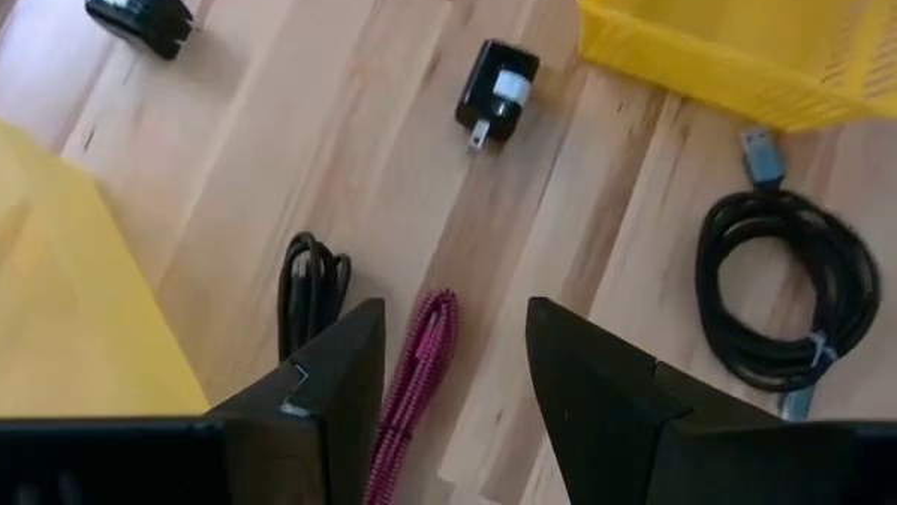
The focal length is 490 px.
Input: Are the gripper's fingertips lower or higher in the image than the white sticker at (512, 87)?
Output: Lower
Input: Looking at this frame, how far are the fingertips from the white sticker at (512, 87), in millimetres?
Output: 170 millimetres
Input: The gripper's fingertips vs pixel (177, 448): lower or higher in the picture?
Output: Higher
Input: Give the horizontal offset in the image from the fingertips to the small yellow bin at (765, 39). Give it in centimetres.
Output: Right: 18.8 centimetres
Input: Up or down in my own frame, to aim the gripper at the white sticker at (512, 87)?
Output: Up
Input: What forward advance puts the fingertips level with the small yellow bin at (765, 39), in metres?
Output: 0.204 metres
